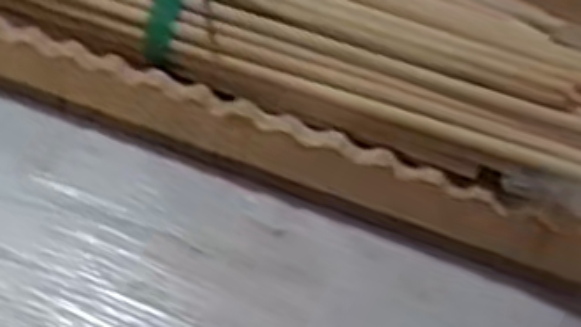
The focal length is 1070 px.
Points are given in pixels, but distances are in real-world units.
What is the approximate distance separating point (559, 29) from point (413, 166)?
25.4 cm

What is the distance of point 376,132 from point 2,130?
333 millimetres

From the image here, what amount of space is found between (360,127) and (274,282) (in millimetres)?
143

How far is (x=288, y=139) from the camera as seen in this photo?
0.905m

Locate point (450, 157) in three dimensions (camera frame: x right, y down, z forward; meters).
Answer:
(0.124, -0.004, 0.869)

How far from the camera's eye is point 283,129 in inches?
35.67

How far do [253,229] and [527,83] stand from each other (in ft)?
0.814

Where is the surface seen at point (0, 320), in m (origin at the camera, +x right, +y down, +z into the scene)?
(-0.224, 0.122, 0.812)

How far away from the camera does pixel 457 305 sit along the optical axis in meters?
0.872

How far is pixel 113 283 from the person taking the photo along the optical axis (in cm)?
85.4

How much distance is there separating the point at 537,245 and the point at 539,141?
0.084 metres

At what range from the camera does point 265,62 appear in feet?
2.982

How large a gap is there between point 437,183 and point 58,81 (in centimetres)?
35.0

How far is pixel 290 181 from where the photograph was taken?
3.028 ft

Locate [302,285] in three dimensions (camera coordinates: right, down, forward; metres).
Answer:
(0.010, 0.098, 0.866)

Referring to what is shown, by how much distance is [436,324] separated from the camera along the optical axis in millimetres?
860

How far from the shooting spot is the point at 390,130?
2.887 feet

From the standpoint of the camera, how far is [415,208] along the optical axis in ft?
2.935

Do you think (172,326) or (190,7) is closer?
(172,326)
